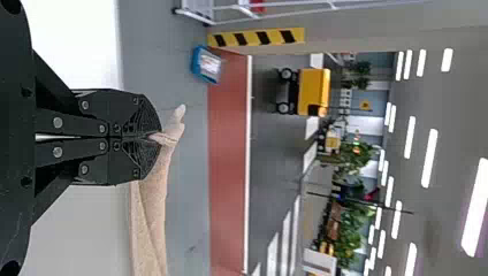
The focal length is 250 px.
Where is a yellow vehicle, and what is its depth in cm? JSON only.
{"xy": [309, 89], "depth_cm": 375.6}
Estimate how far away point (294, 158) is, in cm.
551.4
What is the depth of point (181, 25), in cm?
177.7
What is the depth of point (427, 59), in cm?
642.2
